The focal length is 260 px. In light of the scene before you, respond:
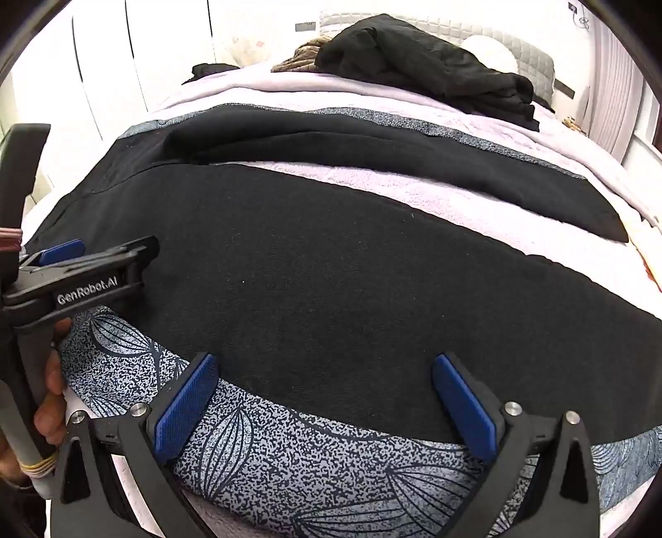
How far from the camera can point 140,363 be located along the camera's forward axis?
0.335ft

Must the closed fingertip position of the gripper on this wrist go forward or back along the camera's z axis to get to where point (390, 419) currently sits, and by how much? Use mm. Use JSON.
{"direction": "back", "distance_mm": 38}

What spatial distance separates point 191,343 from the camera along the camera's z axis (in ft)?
0.36

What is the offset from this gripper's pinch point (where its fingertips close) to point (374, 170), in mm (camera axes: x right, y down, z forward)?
(39, -125, 56)

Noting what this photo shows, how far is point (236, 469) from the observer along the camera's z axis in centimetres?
7.3

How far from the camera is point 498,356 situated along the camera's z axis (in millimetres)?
99

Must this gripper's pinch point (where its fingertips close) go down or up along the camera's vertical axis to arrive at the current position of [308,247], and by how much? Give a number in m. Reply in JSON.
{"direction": "up", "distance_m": 0.055}

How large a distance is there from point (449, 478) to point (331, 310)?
9.1cm

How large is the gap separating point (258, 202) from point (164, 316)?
0.288ft

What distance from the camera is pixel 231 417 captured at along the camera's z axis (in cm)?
9.0

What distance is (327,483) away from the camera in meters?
0.07

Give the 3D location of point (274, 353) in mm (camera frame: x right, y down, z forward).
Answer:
(-22, 31, 108)

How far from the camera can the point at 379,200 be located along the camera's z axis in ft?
0.48

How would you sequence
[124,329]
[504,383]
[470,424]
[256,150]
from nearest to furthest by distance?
[470,424] < [504,383] < [124,329] < [256,150]

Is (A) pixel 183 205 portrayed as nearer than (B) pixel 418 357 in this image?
No

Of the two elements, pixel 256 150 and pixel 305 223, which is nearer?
pixel 305 223

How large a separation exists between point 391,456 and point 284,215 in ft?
0.44

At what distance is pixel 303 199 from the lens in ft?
0.48

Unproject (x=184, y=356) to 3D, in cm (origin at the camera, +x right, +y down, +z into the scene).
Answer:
(-6.8, 3.6, 10.7)

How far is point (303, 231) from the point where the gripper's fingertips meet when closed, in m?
0.07

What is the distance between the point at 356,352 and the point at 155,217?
6.38 inches

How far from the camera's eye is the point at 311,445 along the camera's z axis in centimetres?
8.5

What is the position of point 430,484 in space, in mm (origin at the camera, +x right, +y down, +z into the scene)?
(40, 76, 67)

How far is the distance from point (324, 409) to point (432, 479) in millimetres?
54

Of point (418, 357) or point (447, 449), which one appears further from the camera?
point (418, 357)

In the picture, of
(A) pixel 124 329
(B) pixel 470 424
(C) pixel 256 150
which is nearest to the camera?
(B) pixel 470 424

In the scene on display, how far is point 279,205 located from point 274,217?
1.0 centimetres
